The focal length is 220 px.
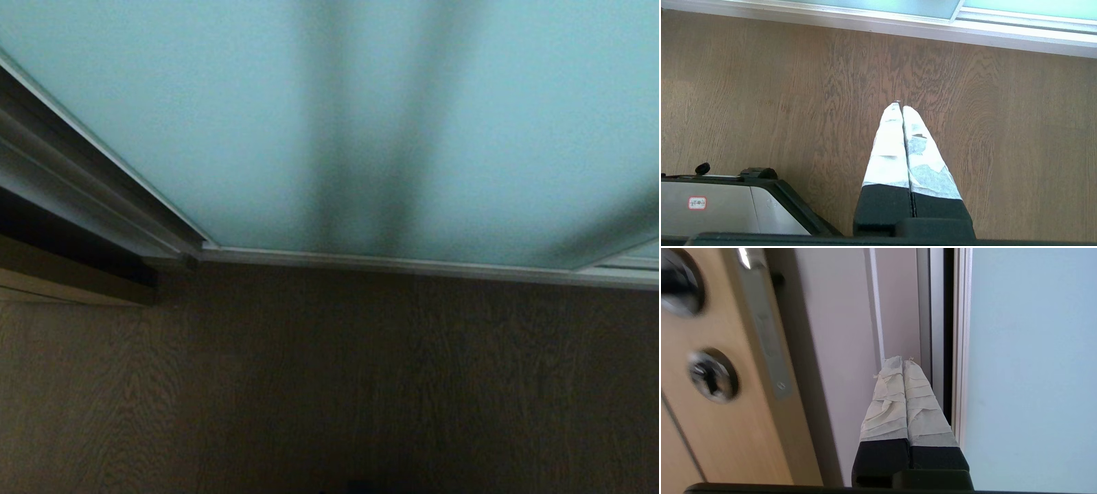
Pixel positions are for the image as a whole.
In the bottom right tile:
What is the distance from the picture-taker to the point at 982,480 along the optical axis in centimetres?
29.1

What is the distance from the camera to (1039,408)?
243 millimetres

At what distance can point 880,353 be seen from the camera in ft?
0.883

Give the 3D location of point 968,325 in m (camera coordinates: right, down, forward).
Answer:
(0.089, -0.045, 0.221)

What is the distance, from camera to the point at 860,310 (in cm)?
25.6

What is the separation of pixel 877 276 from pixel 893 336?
67mm

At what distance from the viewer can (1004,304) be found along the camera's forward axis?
213 mm

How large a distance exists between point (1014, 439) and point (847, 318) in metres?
0.246

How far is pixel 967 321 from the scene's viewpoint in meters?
0.219

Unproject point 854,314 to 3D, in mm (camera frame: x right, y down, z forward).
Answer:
(-28, -65, 261)

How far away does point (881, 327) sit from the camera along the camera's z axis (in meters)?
0.257

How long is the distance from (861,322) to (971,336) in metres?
0.123

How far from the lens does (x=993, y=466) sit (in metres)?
0.287

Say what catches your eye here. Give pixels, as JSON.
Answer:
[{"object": "metal latch plate", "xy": [765, 336]}, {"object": "round lock fitting", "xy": [711, 376]}, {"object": "light wood door", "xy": [711, 439]}, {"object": "pale wall strip", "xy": [844, 333]}, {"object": "sliding wardrobe door", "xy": [1033, 360]}]

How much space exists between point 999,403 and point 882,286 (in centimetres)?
18.4
